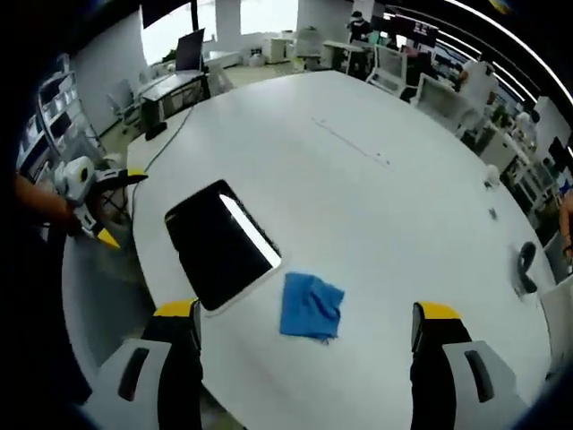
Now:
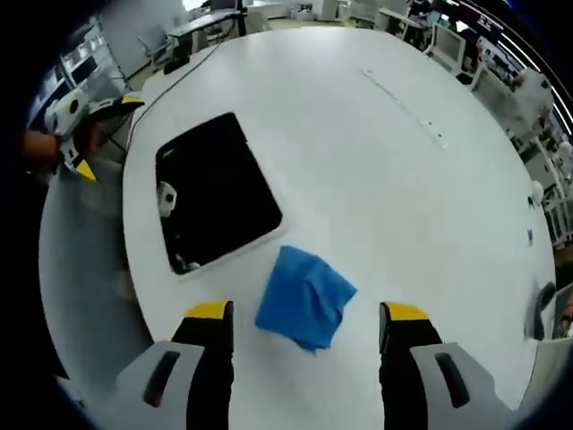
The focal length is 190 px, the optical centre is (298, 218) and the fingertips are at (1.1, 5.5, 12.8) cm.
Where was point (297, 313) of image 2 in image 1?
[308, 317]
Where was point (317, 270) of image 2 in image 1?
[315, 285]
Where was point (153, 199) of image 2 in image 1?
[170, 255]
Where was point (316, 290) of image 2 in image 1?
[318, 298]
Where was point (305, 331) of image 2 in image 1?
[317, 328]
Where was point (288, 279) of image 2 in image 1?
[296, 296]
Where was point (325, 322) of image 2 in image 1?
[329, 319]
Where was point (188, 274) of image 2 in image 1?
[218, 308]
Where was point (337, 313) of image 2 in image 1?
[336, 311]
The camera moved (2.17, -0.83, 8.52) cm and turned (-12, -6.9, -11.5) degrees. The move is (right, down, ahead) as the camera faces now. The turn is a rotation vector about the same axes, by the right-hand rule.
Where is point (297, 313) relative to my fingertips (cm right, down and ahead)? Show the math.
In image 1: (308, 317)
Lens distortion: too large to triangulate
Depth by eye ~ 17.0 cm
Right of the camera ~ -0.1 cm
Down from the camera ~ 9.3 cm
Offset = (right, down, depth) - fingertips = (-0.1, 9.3, 17.0) - (1.1, 5.5, 12.8) = (-1.2, 3.8, 4.2) cm
Between the fingers? no
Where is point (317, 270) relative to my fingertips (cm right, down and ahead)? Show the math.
In image 1: (315, 285)
Lens distortion: too large to triangulate
Depth by eye ~ 18.1 cm
Right of the camera ~ 1.9 cm
Down from the camera ~ 5.2 cm
Offset = (right, down, depth) - fingertips = (1.9, 5.2, 18.1) - (1.1, 5.5, 12.8) = (0.8, -0.3, 5.3) cm
Between the fingers? no
